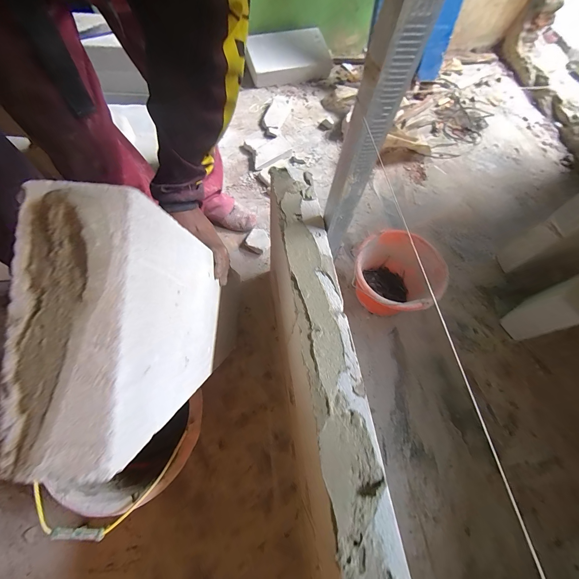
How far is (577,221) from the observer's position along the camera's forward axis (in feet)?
2.38

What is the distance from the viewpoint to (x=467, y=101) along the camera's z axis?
1386 millimetres

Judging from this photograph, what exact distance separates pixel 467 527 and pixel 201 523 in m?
0.62

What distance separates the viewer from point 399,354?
2.640 feet

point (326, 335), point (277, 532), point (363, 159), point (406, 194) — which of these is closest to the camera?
point (363, 159)

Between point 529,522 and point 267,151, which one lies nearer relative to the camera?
point 529,522

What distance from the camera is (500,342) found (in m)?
0.84

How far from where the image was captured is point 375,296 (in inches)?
27.38

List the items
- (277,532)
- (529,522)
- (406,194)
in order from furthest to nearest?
(406,194)
(529,522)
(277,532)

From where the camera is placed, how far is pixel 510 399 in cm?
77.5

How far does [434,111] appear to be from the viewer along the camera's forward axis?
1328 millimetres

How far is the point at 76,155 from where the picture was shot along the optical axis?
414 millimetres

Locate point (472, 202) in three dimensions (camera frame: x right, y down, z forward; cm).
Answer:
(70.8, -33.8, 107.4)

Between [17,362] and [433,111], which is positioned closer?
[17,362]

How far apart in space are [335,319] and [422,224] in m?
0.82

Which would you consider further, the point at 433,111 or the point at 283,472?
the point at 433,111

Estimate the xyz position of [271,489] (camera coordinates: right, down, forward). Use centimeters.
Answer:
(-4.3, 47.3, 65.6)

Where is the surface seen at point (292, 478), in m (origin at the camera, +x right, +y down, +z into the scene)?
(0.008, 0.455, 0.669)

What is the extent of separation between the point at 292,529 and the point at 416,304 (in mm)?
593

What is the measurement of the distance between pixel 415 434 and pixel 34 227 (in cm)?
85.0

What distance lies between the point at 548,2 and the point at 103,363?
241.8 cm

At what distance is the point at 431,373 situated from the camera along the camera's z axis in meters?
0.78

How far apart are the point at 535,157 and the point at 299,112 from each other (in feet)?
3.56
